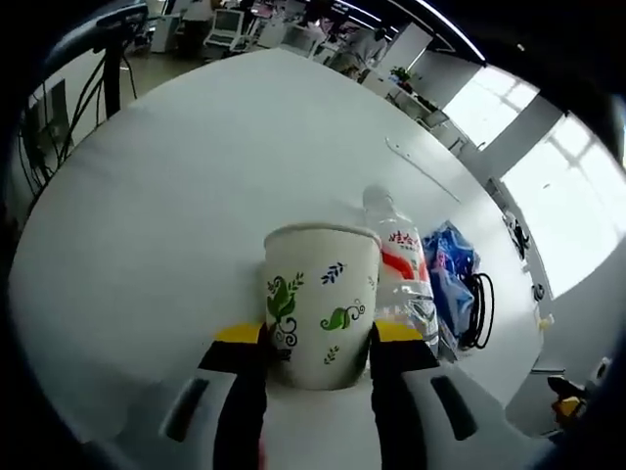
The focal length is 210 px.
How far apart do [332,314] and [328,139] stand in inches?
10.75

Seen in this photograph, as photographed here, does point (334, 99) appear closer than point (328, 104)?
No

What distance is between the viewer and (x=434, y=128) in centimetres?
251.8

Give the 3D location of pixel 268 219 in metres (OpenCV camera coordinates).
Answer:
(-0.043, -0.011, 0.172)

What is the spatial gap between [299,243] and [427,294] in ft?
0.355

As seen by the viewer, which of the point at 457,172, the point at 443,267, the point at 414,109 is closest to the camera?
the point at 443,267

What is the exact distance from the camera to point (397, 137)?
485 mm

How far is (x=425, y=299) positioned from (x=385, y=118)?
587 millimetres

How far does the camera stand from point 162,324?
93mm

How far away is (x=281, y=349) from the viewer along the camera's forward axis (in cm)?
8.7

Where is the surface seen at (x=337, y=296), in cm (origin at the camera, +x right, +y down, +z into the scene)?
(0.8, 2.8, 8.7)

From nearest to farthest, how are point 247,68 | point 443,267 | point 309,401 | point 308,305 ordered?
point 308,305
point 309,401
point 443,267
point 247,68

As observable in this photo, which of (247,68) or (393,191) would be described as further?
(247,68)

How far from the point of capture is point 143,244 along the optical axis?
4.32 inches

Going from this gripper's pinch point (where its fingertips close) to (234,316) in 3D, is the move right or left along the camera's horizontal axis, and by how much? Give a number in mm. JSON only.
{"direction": "left", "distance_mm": 54}

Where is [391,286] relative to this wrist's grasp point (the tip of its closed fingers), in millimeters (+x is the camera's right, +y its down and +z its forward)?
(53, -13, 10)

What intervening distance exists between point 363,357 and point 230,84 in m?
0.415

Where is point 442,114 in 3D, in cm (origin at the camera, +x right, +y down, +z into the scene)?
(187.4, -180.3, 233.7)

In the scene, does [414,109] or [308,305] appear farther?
[414,109]

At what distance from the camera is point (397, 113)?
71.9 cm

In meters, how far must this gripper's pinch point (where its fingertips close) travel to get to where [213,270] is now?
0.075

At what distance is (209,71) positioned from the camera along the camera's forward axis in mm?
276

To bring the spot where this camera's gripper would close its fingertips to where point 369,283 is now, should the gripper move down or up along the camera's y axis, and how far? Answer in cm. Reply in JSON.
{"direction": "up", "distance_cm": 2.6}

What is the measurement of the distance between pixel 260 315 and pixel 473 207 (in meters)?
0.739

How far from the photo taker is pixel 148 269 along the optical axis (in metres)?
0.104

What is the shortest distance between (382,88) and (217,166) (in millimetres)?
3222

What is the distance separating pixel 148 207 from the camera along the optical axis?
0.123 metres
